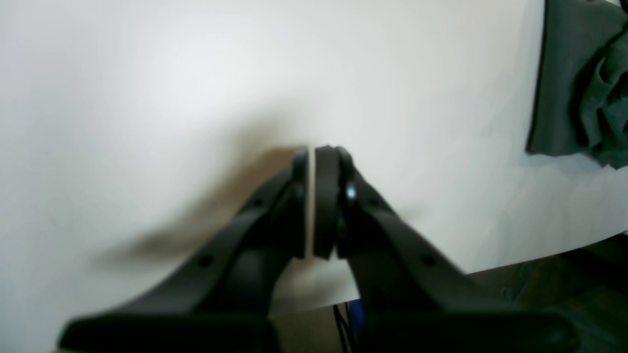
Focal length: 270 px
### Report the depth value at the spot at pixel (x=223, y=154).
about 6.6 inches

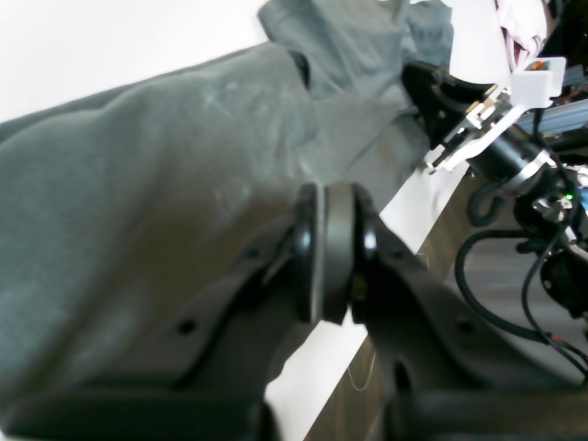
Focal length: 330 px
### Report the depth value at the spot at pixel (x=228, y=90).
about 7.5 inches

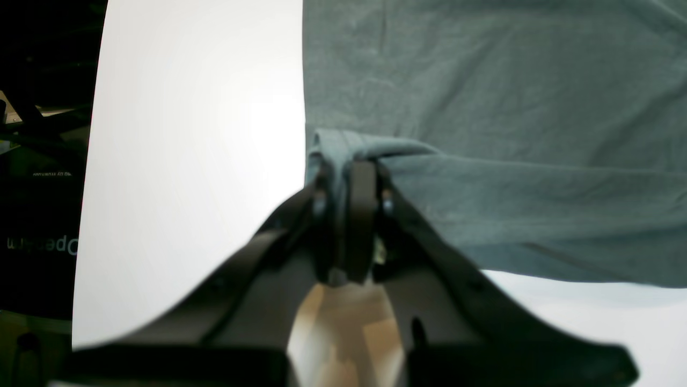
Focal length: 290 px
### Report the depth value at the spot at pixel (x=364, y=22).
about 9.8 inches

